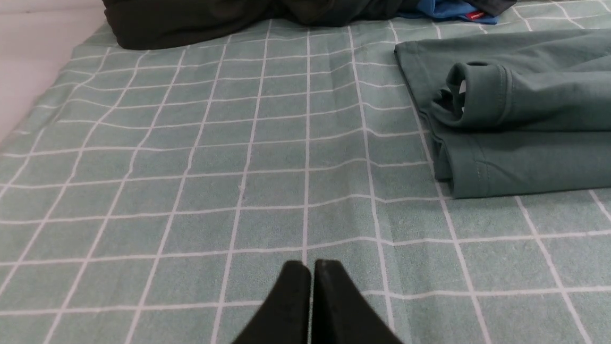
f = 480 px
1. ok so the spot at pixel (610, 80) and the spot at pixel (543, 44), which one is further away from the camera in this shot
spot at pixel (543, 44)
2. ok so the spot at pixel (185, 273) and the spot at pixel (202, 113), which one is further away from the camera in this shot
spot at pixel (202, 113)
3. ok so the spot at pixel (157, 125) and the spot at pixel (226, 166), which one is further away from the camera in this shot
spot at pixel (157, 125)
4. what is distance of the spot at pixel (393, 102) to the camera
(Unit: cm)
42.6
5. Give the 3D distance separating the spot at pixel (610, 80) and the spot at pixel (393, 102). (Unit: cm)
16.6
